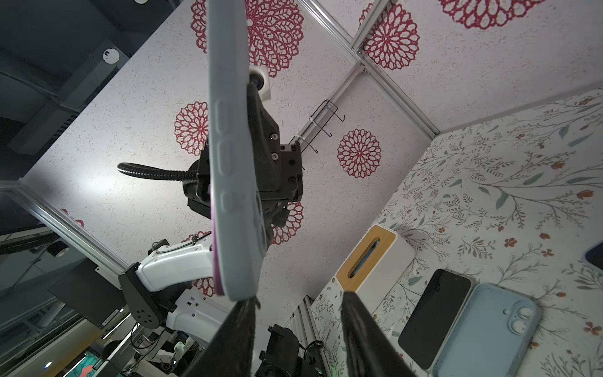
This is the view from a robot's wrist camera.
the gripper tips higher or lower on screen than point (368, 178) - lower
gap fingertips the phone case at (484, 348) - 33.6 cm
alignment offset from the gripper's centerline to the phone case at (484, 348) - right: 24.1 cm, down: 21.3 cm
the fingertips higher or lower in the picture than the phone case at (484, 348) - higher
